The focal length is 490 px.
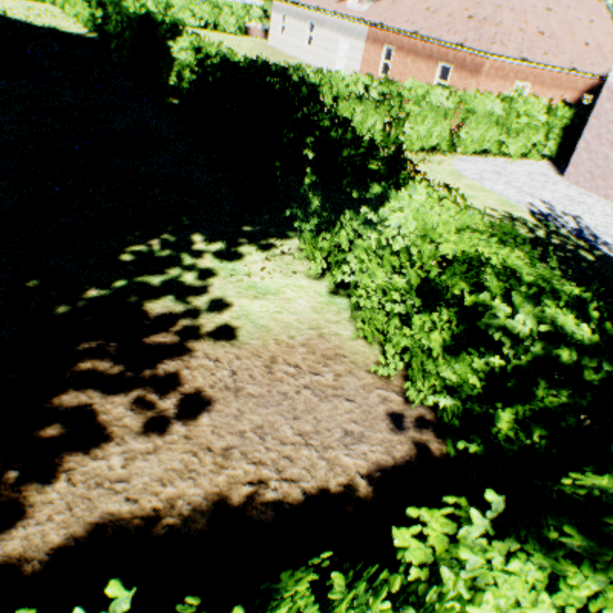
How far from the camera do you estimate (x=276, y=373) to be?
6.28m

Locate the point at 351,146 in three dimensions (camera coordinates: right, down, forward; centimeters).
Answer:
(72, -250, 759)

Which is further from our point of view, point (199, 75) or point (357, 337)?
point (199, 75)

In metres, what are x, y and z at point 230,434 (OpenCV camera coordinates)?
(-0.80, 1.37, 5.33)

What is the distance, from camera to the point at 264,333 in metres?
6.95

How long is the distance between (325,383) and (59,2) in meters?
35.3

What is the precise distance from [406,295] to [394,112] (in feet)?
39.7

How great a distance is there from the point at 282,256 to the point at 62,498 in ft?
17.8

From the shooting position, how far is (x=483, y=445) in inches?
194

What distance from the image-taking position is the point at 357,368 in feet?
21.7

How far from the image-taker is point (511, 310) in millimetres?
4502

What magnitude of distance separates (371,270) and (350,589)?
5.17m

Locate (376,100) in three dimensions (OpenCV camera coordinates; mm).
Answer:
(2430, -7110, 16721)

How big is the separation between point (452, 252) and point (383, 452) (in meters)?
2.33

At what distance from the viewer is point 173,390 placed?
5.75 m

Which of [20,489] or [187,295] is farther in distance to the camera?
[187,295]

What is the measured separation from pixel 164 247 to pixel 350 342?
12.3 feet

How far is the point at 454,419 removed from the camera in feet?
16.7

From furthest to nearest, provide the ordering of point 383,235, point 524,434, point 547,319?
point 383,235
point 524,434
point 547,319

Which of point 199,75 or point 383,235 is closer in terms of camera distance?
point 383,235

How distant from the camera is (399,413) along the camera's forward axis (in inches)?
237

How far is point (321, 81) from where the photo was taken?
48.5ft

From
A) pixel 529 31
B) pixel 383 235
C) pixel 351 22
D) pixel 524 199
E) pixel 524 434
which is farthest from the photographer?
pixel 351 22
